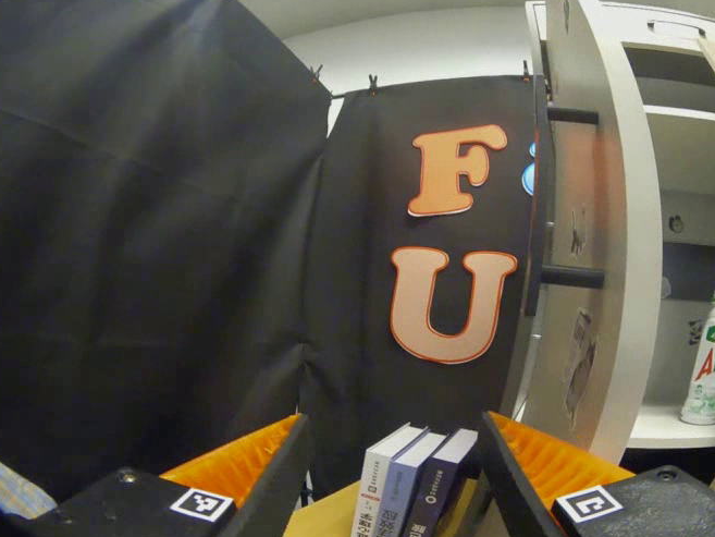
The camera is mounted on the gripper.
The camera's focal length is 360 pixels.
Of the point at [333, 209] and the point at [132, 338], the one nearer the lens is the point at [132, 338].
The difference in camera distance, the point at [454, 194] minus the point at [245, 498], is 0.815 m.
The point at [317, 197] and the point at [245, 498] are 1.035 m apart.
Comparing the point at [361, 520] and the point at [165, 137], the smaller distance from the camera belongs to the point at [361, 520].
Relative to the camera, the point at [317, 197] sits at a depth of 1.055 m.
